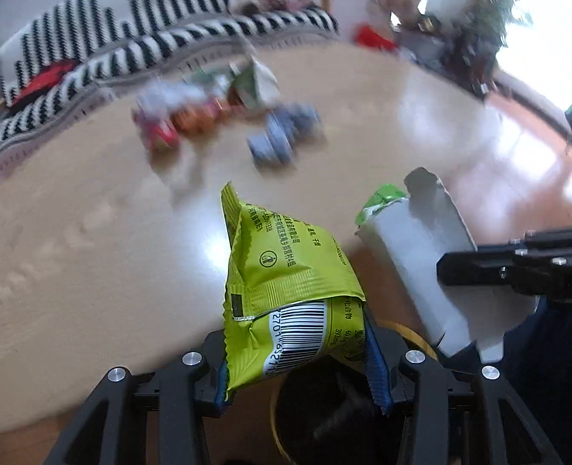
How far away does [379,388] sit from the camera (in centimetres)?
6.8

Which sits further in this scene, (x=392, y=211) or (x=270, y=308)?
(x=392, y=211)

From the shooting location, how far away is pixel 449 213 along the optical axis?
0.389ft

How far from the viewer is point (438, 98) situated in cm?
38.7

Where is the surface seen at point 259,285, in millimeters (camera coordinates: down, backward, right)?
(18, -86, -9)

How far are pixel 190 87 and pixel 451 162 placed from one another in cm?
32.8

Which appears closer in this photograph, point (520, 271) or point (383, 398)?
point (383, 398)

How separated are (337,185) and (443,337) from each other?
6.30 inches

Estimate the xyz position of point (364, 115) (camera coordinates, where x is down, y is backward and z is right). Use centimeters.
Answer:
(-15.8, -31.7, 10.3)

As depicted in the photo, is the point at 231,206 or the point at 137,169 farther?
the point at 137,169

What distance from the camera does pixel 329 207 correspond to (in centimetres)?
21.6

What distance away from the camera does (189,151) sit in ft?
0.888

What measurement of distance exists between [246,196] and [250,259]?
142mm

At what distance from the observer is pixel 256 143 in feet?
0.799

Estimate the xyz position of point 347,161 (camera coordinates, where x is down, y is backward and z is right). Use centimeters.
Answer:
(-7.2, -25.3, 6.2)

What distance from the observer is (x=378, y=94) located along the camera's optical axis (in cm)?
36.7

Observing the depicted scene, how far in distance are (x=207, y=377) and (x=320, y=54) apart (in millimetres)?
660

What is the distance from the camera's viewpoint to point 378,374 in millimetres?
73

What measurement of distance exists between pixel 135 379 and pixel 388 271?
0.425 feet

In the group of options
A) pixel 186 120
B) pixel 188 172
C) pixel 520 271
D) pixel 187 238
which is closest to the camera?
pixel 520 271

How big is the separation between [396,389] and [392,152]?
261 millimetres

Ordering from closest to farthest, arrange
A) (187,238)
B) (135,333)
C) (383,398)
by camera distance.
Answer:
(383,398), (135,333), (187,238)

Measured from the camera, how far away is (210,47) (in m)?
0.751
